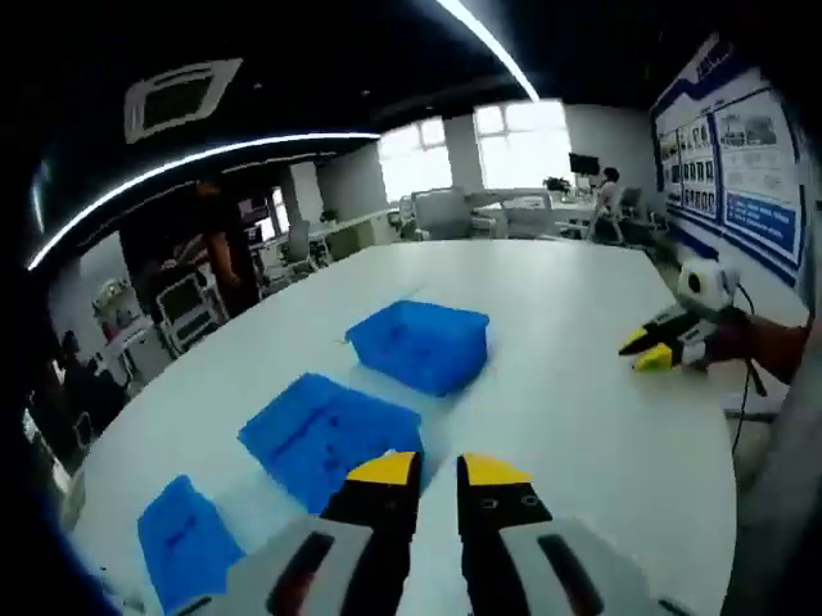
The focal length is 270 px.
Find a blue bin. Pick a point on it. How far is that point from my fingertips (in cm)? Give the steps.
Where the fingertips would meet: pixel (425, 437), depth ≈ 12.4 cm
Blue bin: pixel (427, 345), depth ≈ 39.8 cm
Forward = object depth - fingertip depth = 39.8 - 12.4 = 27.4 cm
Right of the fingertips ≈ -0.2 cm
Down from the fingertips ≈ -3.2 cm
Straight-line distance = √(forward² + right² + down²) = √(27.4² + (-0.2)² + (-3.2)²) = 27.6 cm
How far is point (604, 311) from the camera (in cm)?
40.1
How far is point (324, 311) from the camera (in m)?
0.616
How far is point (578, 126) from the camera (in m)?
2.922
